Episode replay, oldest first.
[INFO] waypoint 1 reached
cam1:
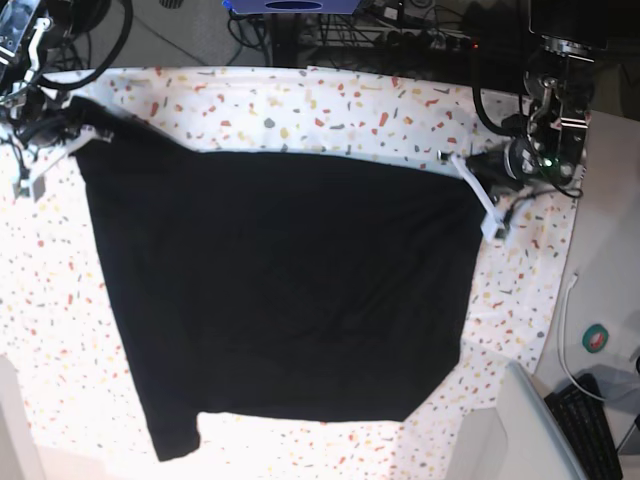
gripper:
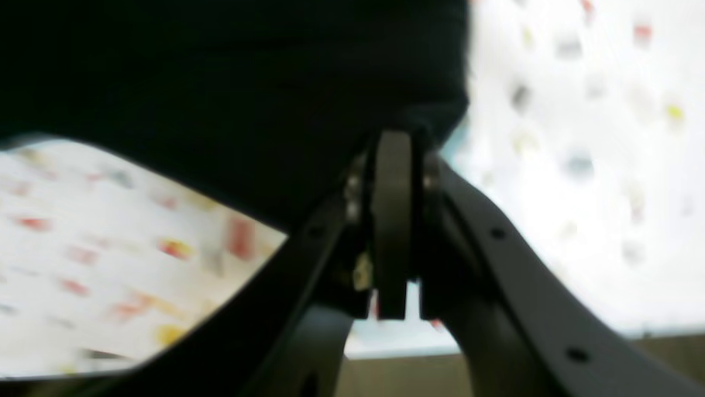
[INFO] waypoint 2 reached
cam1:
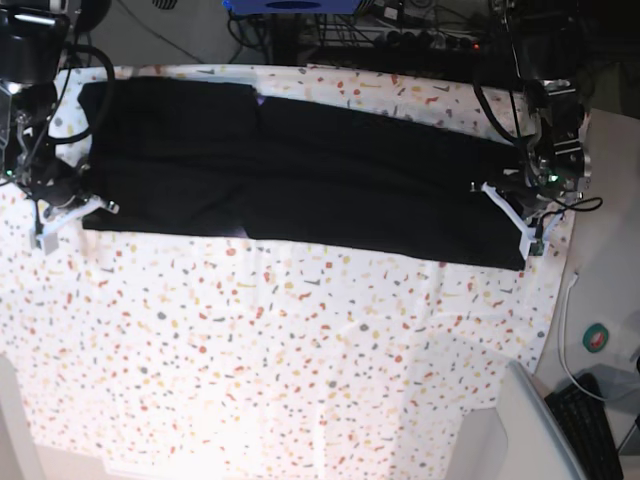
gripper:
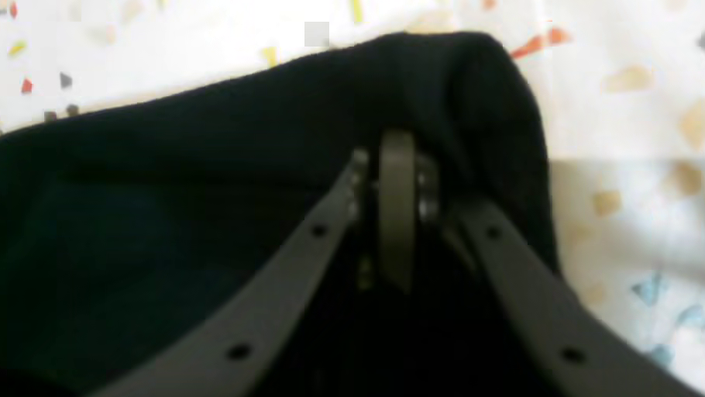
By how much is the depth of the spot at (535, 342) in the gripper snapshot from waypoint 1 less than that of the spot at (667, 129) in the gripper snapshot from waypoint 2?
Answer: 2.4 cm
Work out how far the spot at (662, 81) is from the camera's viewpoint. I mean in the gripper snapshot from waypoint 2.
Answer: 7.8 cm
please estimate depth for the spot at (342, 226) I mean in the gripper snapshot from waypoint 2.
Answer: 8.8 cm
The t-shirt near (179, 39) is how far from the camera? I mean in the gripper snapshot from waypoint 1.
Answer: 16.1 cm
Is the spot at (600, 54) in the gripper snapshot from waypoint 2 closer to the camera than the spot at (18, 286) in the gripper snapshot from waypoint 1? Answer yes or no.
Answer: yes
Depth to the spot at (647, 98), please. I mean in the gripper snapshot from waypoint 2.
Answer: 8.0 cm
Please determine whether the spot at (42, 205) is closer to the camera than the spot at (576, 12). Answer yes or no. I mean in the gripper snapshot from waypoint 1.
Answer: no
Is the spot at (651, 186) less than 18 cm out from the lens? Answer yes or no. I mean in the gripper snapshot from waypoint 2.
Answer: yes
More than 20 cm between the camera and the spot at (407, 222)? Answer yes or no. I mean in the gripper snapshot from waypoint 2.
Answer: no
